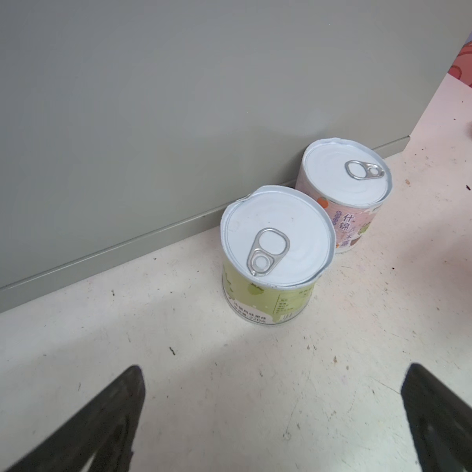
If the gripper were to line up with the pink-labelled can, would it shift left or right?
[A] right [B] left
A
If the end effector travels 8 cm straight along where it's pointed, does it stop short of the pink-labelled can?
[A] Yes [B] No
A
Given the wrist camera frame, should the end effector be moved up or down to point directly at the pink-labelled can?
[A] up [B] down
A
